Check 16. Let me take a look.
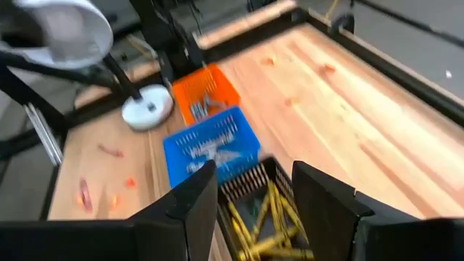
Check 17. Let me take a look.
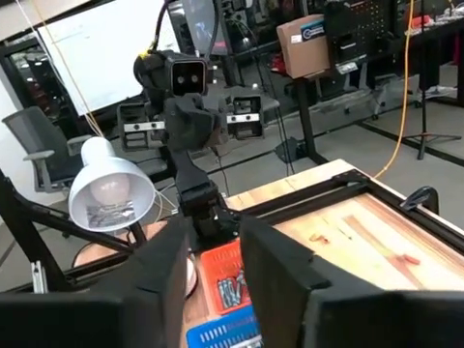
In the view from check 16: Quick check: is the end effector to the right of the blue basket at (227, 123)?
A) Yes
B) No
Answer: A) Yes
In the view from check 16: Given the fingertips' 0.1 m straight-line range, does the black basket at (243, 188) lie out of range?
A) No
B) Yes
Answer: B) Yes
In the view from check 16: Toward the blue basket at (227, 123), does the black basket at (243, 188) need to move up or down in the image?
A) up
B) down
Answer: A) up
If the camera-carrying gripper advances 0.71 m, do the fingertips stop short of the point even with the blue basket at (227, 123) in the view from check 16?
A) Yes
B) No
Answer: B) No
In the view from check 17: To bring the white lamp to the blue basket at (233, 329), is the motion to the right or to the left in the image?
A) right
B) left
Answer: A) right
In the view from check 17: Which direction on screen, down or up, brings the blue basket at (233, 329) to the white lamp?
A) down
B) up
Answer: B) up
